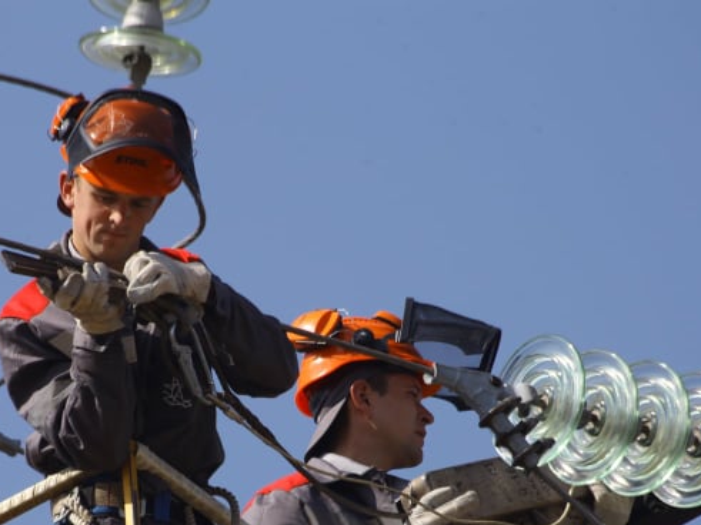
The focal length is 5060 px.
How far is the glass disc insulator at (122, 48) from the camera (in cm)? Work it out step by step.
Edge pixels: (79, 45), (202, 59)
Actual size: about 38.6 cm
Size in the image = sqrt((202 - 79)^2 + (59 - 45)^2) = 124 px
Depth = focal length * actual size / size in the image = 5060 * 38.6 / 124 = 1575.1 cm
